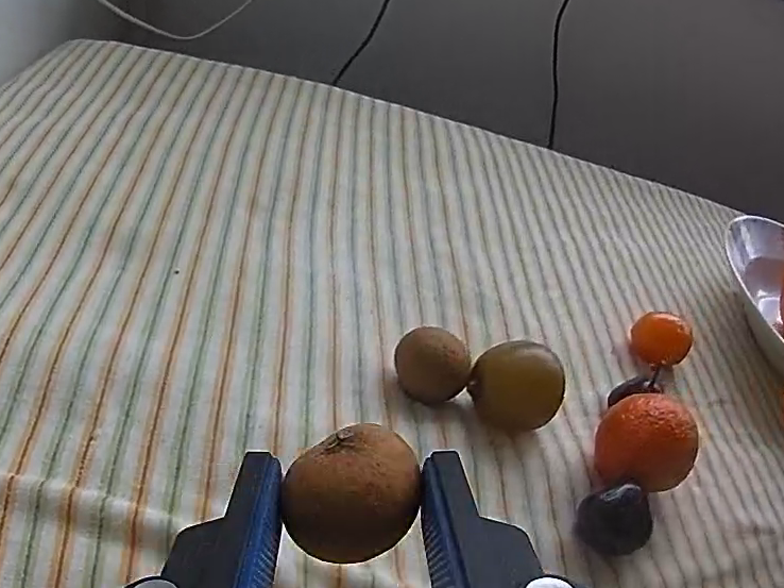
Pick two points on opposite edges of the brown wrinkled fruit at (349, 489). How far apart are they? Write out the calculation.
Actual size ≈ 2.6 cm
Opposite edges: (346, 562), (353, 424)
Size in pixels = √((353 − 346)² + (562 − 424)²) = 138 px
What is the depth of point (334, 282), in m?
0.262
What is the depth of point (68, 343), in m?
0.203
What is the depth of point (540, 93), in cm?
56.3
